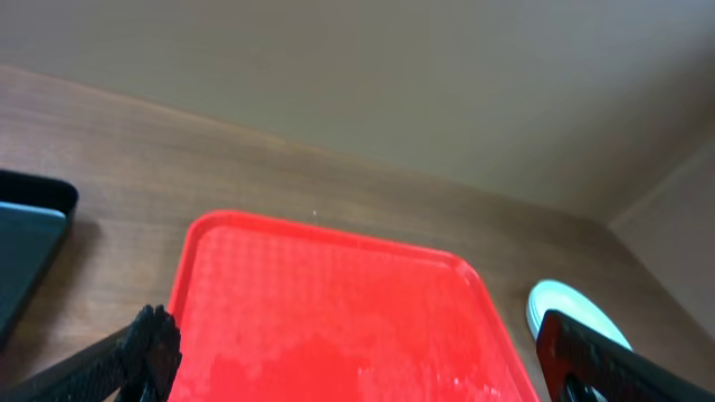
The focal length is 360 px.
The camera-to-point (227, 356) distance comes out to 320 mm.
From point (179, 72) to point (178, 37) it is 50 mm.
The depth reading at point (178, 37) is 490 mm.
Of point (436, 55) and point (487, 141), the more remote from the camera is point (487, 141).
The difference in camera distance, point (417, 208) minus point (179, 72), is 113 mm.
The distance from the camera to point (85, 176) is 399 mm.
